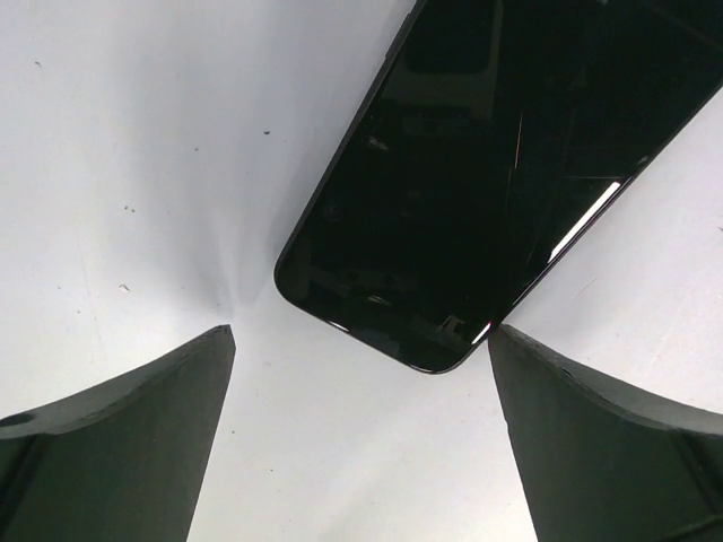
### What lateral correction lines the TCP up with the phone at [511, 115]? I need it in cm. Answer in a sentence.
I need to move sideways to line up with the phone at [511, 115], and the move is 4.1 centimetres to the right.

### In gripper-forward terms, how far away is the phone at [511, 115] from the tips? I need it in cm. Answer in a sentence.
Along the gripper's pointing direction, the phone at [511, 115] lies ahead of the fingertips by 2.6 centimetres.

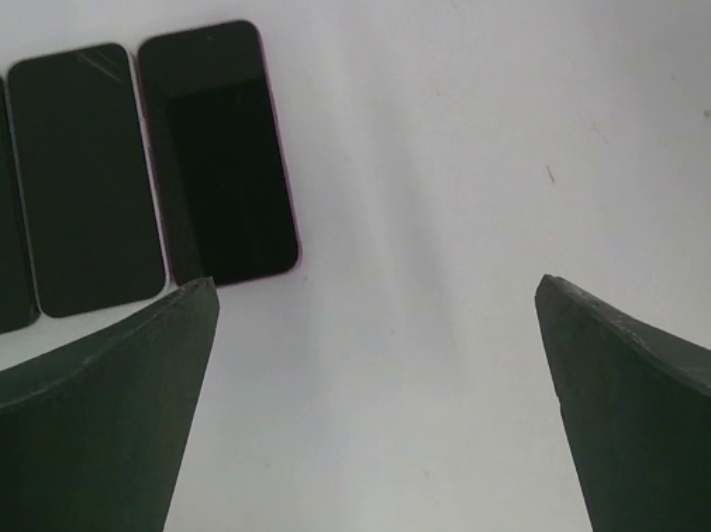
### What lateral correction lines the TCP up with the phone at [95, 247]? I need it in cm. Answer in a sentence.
I need to move sideways to line up with the phone at [95, 247], and the move is 15.7 centimetres to the left.

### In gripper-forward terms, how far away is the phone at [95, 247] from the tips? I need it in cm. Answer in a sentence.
Along the gripper's pointing direction, the phone at [95, 247] lies ahead of the fingertips by 9.7 centimetres.

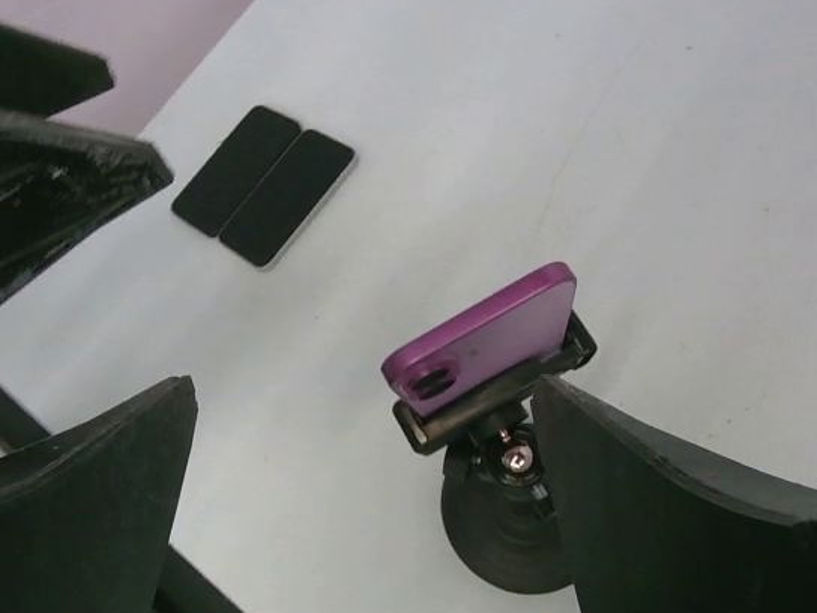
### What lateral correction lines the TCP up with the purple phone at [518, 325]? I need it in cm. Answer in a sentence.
I need to move sideways to line up with the purple phone at [518, 325], and the move is 5.5 centimetres to the right.

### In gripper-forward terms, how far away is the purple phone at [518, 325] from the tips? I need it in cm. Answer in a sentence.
Along the gripper's pointing direction, the purple phone at [518, 325] lies ahead of the fingertips by 5.1 centimetres.

